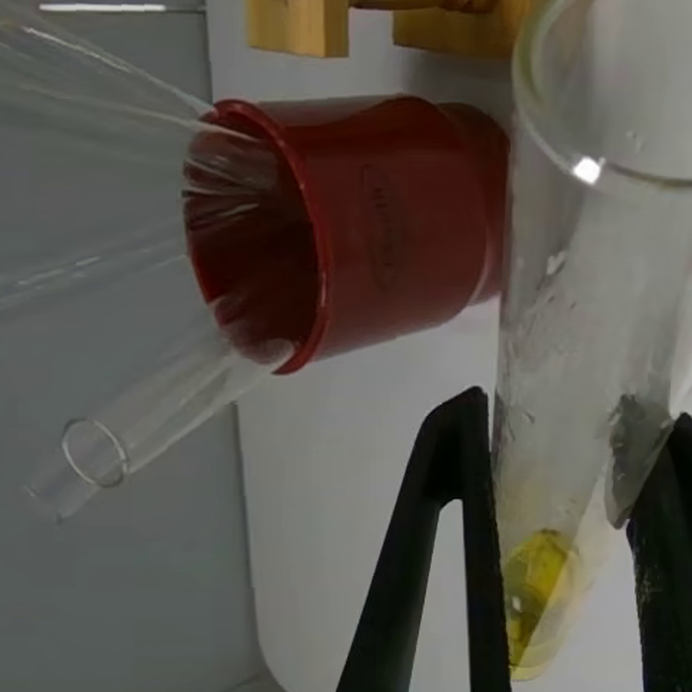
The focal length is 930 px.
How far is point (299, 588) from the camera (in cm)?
53.8
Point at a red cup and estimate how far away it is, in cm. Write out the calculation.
Pixel: (351, 256)
Opposite edges: (344, 99), (350, 349)
Span in the image = sqrt((350 - 344)^2 + (349 - 99)^2) = 250 px
Real span: about 7.4 cm
Distance = focal length * real span / span in the image = 930 * 7.4 / 250 = 27.5 cm
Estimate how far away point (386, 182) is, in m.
0.27
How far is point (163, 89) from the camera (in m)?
0.43
